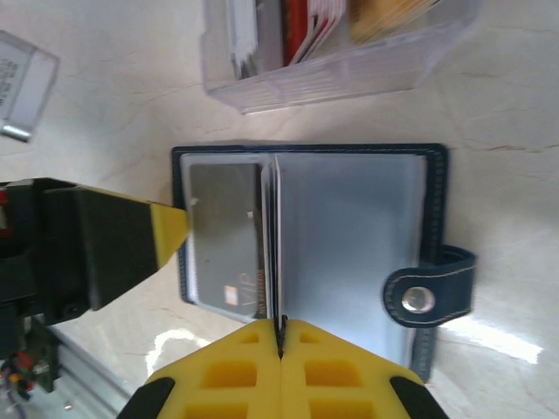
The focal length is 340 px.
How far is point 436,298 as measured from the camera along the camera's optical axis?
4.85 inches

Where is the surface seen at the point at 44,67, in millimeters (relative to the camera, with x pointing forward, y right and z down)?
(153, -104, -65)

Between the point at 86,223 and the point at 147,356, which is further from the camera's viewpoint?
the point at 147,356

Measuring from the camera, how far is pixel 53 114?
0.952 ft

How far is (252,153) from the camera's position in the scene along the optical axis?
0.180m

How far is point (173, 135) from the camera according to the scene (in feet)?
0.719

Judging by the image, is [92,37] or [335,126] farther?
[92,37]

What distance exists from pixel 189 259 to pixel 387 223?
0.408ft

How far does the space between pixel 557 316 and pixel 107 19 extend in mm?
300

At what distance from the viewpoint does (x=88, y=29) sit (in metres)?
0.247

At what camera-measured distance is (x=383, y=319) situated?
15.3 cm

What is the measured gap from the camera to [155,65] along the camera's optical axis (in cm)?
21.7

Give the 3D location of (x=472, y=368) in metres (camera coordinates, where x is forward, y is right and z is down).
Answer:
(0.147, 0.085, 0.069)

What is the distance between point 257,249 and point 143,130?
4.77 inches

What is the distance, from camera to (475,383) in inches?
5.80

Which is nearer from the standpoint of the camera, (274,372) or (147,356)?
(274,372)

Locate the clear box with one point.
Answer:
(349, 78)

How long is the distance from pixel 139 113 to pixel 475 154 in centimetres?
20.3
